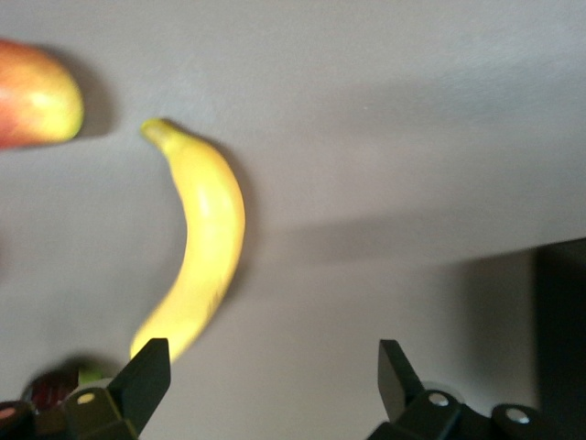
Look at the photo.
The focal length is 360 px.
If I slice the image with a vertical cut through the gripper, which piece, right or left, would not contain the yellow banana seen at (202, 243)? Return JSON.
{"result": "right"}

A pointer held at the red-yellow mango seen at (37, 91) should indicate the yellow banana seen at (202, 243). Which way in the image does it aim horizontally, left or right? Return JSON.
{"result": "right"}

